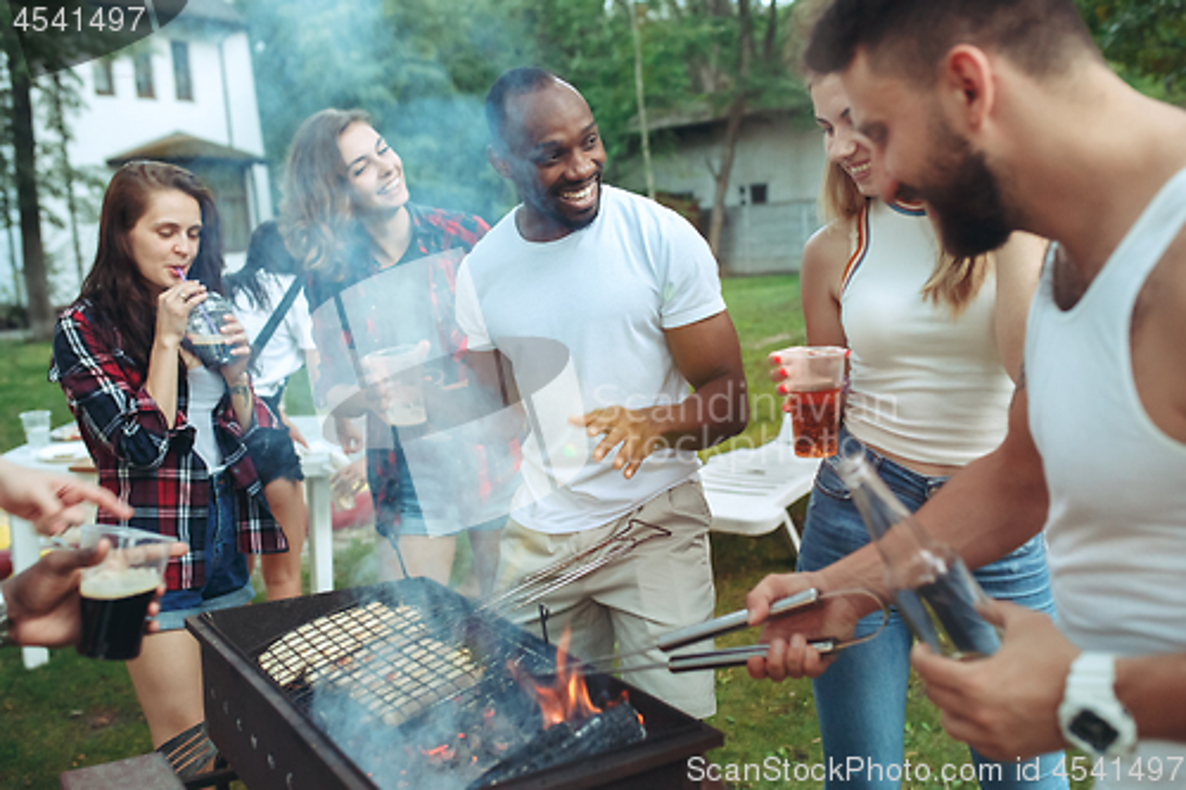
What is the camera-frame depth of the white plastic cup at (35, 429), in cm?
466.0
